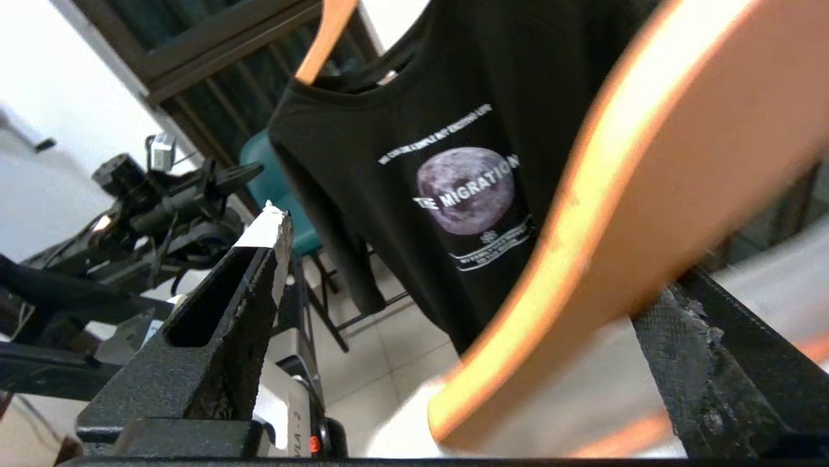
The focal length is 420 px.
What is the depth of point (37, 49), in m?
1.150
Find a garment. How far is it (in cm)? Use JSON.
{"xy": [427, 154], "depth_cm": 50.5}
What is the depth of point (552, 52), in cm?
45.7
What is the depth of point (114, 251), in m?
0.600
